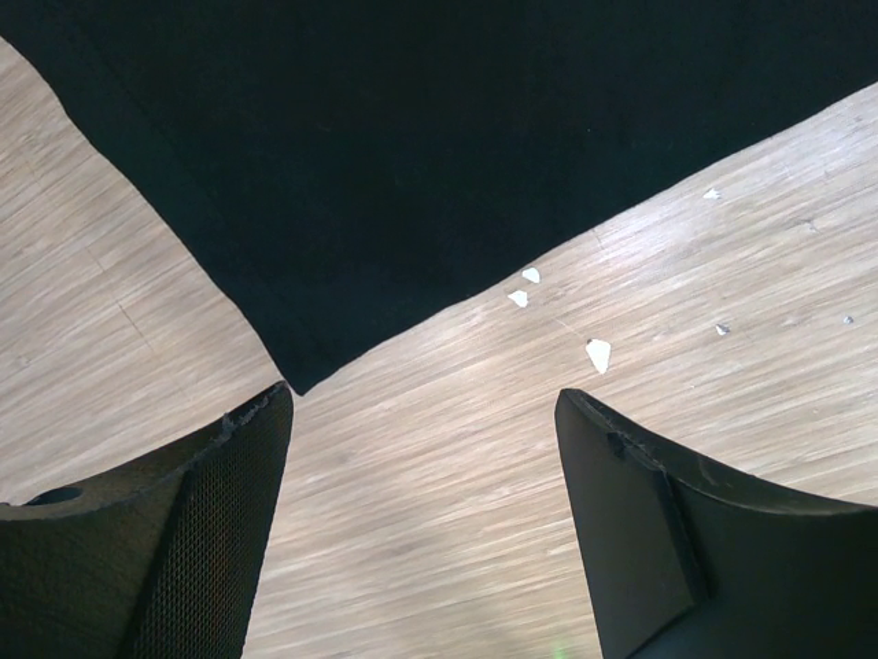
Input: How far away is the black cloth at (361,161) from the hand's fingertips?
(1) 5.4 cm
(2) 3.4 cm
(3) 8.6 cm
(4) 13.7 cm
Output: 3
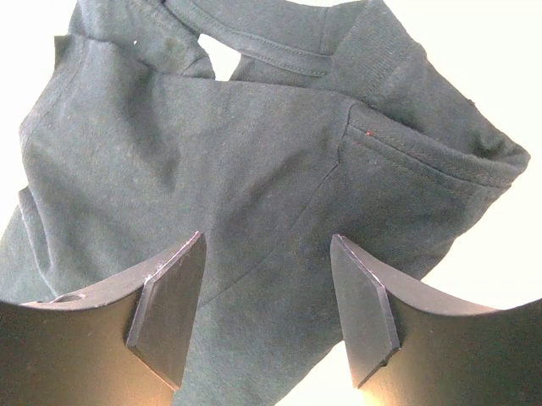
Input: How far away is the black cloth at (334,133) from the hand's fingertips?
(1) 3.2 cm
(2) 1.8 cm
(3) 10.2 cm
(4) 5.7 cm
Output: 4
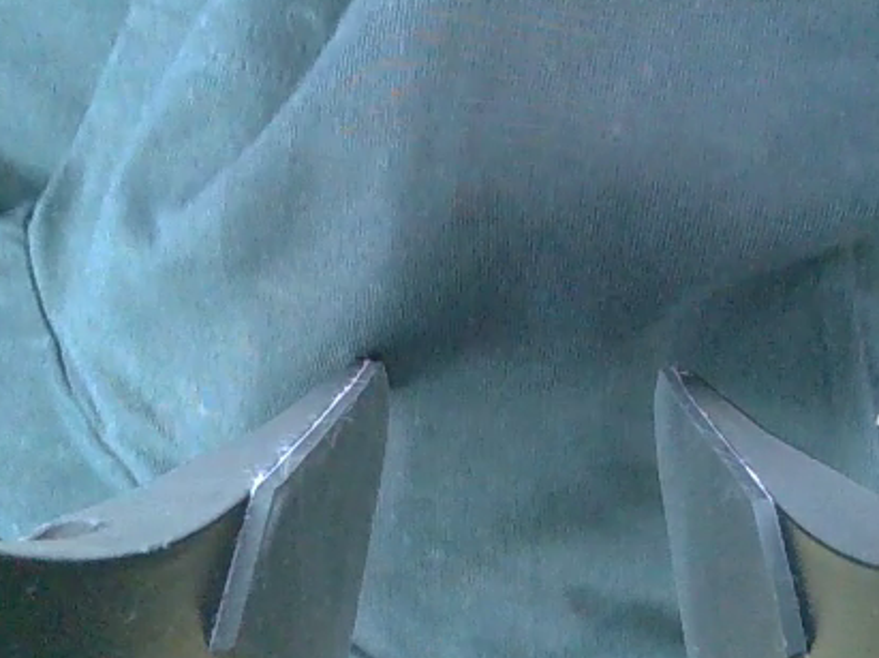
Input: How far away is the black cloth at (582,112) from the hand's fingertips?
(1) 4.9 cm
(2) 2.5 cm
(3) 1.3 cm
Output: 1
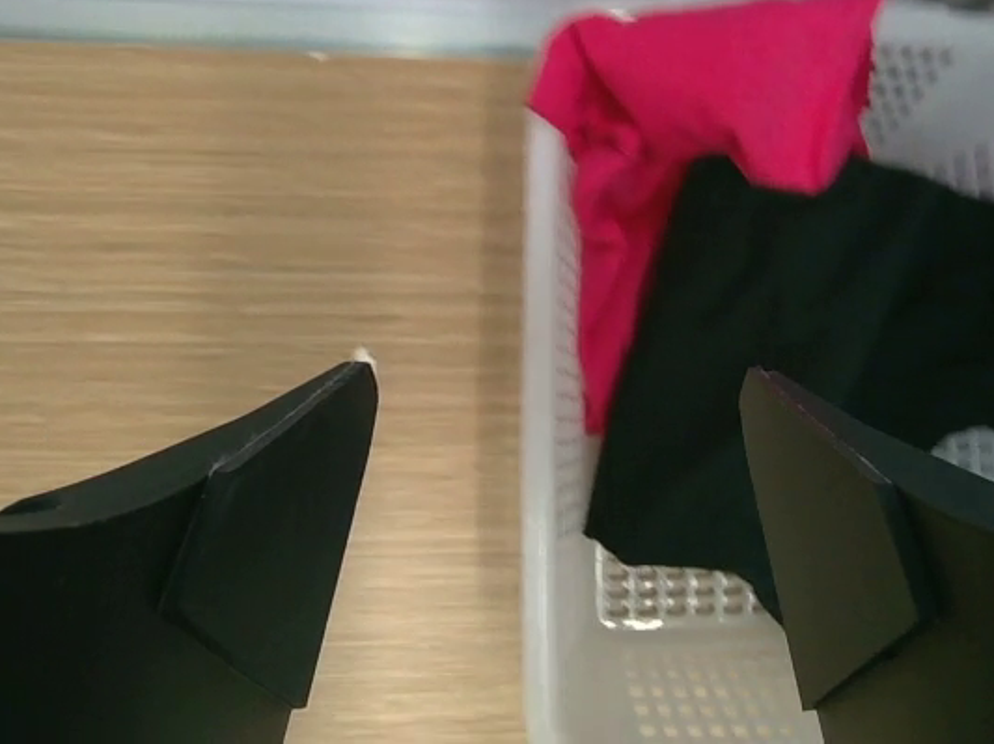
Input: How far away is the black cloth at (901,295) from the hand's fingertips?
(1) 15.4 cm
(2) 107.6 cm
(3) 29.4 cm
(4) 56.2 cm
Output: 3
